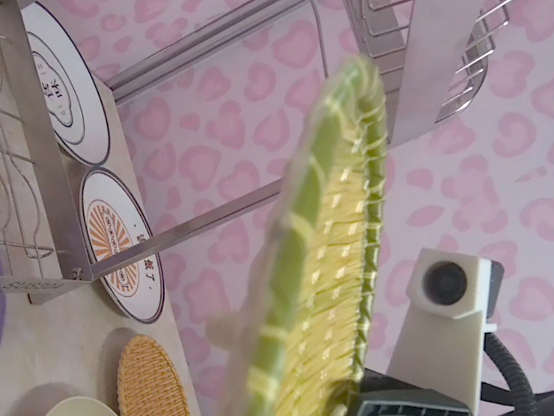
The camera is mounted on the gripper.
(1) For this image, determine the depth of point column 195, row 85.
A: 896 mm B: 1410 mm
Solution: A: 896 mm
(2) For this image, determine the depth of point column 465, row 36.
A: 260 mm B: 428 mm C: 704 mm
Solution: A: 260 mm
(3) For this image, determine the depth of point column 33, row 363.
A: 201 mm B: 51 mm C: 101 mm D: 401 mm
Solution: D: 401 mm
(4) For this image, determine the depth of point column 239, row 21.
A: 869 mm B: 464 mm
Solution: A: 869 mm
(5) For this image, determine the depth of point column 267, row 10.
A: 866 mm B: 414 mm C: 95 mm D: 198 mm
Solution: A: 866 mm
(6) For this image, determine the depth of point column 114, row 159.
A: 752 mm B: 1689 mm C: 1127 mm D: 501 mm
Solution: A: 752 mm
